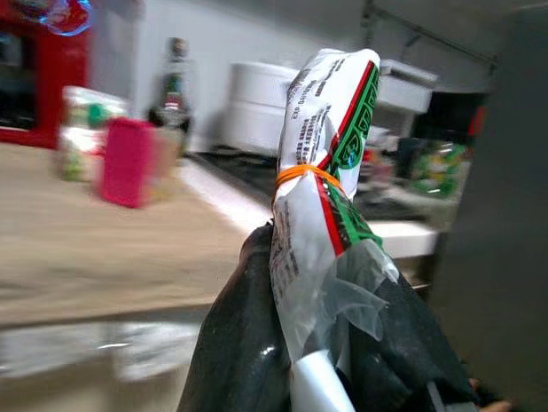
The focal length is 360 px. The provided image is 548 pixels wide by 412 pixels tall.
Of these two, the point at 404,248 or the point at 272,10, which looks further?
the point at 272,10

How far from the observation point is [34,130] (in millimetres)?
513

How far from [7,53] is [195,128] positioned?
39.0 centimetres

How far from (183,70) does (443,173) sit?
62.6 centimetres

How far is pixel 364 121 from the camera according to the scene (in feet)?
0.354

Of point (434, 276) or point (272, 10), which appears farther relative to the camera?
point (272, 10)

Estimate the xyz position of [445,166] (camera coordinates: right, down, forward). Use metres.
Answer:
(0.402, -0.092, 0.841)

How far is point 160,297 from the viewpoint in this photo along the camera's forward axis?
0.303 meters

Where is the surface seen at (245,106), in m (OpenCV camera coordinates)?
(-0.056, -0.194, 0.705)

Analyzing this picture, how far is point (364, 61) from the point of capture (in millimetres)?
119

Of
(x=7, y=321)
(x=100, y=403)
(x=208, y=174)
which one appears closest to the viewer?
(x=7, y=321)

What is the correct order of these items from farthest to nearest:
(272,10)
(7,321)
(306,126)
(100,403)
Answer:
(272,10), (100,403), (7,321), (306,126)

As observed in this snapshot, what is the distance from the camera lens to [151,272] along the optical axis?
297mm

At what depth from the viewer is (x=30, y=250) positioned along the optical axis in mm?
260

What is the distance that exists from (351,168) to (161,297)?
250 millimetres

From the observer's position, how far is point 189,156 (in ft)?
2.570

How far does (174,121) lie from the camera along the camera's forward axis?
69.1 centimetres

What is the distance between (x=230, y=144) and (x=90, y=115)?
32.3 cm

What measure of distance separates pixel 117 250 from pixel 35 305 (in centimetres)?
6.5

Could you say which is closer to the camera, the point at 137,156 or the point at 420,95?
the point at 137,156

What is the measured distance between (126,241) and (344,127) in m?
0.253

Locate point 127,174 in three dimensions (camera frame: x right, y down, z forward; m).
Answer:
(-0.155, -0.033, 0.384)

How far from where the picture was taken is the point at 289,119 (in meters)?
0.105
